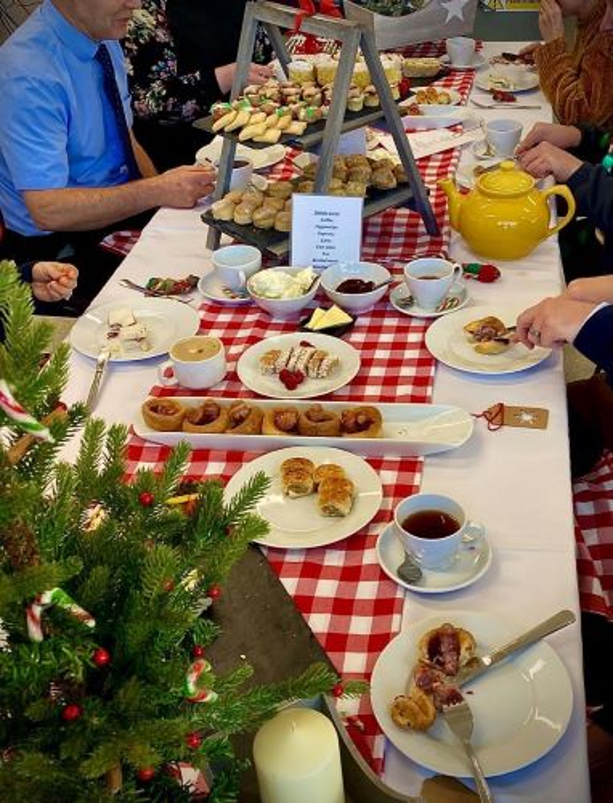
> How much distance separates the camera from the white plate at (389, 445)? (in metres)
Looks like 1.69 m.
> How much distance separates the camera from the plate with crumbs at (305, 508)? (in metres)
Looks like 1.63 m.
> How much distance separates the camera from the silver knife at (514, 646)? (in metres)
Looks like 1.41 m.
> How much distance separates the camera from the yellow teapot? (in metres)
Looks like 2.10 m.
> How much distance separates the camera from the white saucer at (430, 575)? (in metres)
Looks like 1.52 m.
